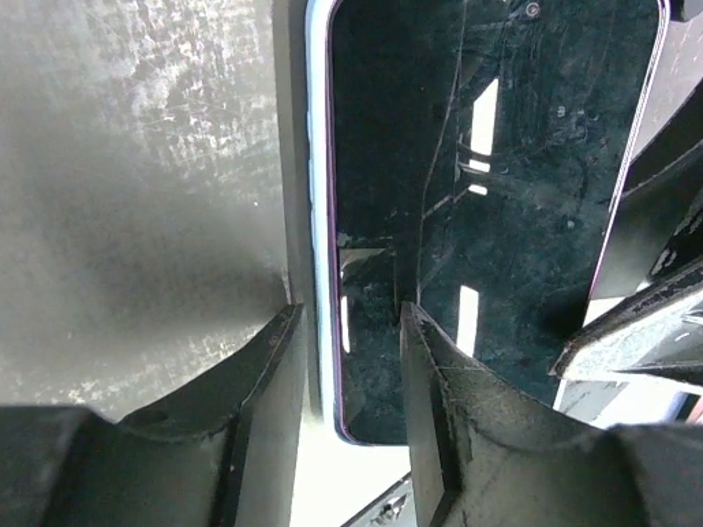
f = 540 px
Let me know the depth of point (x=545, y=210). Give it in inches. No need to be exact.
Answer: 6
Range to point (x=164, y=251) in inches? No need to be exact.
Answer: 5
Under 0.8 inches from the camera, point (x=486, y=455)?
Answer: No
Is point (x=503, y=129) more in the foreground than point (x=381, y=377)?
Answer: Yes
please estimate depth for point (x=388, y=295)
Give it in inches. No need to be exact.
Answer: 6
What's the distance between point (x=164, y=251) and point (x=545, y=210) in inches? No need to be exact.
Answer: 4
